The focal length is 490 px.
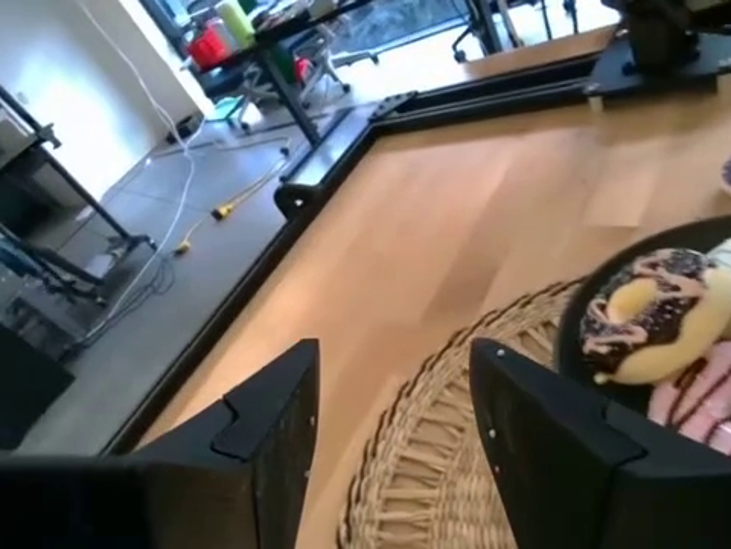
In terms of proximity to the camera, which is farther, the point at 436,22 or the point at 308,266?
the point at 436,22

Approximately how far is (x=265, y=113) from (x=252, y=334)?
472.9 cm

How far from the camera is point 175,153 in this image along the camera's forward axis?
210.41 inches

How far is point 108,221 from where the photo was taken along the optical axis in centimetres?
370.6

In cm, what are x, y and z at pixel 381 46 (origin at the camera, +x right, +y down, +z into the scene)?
(12.7, -188.0, 409.2)

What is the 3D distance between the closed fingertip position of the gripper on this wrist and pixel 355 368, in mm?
317

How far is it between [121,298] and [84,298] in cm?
43.4

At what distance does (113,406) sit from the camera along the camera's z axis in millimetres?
2271

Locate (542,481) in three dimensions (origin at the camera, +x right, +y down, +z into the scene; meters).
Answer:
(0.025, 0.030, 0.072)

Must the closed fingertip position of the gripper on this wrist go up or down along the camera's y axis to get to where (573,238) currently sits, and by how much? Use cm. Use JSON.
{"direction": "up", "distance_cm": 5.0}

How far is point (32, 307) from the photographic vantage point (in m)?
2.996

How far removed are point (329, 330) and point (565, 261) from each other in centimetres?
21.6

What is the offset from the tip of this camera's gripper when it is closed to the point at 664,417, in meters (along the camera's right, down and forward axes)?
(0.140, 0.049, 0.134)

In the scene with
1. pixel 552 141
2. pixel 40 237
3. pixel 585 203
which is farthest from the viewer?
pixel 40 237

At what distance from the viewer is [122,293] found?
3.241m

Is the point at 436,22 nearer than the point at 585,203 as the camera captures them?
No

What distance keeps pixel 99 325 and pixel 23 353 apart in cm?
57.9

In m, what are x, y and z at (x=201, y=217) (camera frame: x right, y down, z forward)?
(-1.220, -0.423, 3.610)

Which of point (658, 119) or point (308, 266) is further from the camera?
point (308, 266)

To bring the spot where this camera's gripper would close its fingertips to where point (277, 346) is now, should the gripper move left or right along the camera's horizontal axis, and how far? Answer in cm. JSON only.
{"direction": "left", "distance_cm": 9.3}

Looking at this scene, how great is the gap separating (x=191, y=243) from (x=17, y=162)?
1.314m

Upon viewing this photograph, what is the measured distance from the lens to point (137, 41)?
5.103 meters

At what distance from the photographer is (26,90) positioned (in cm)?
433.9

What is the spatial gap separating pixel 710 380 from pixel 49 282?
394.4 cm

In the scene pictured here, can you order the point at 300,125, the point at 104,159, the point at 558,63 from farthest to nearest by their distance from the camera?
the point at 104,159 > the point at 300,125 > the point at 558,63

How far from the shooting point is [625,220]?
0.401m

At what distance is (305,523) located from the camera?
0.335 metres
